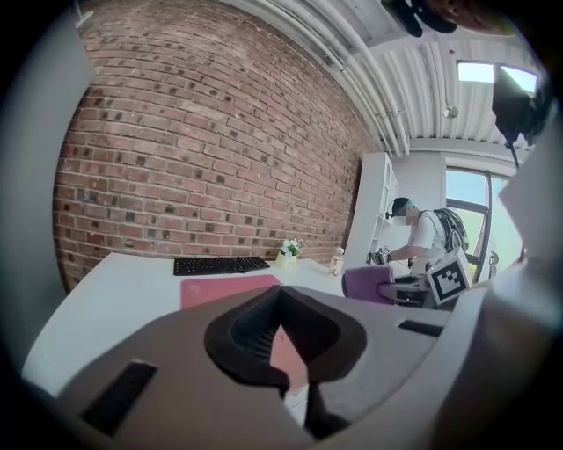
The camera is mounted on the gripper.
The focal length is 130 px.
distance from camera to point (200, 280) = 42.0 centimeters.
excess range of point (280, 247) relative to the cloth at (368, 283) = 60.3 centimeters.
point (193, 238) distance from the cloth at (368, 283) = 67.7 centimeters.
viewer distance to point (306, 258) = 107.0 centimeters.
point (376, 211) to point (323, 112) depth separation = 25.7 centimeters.
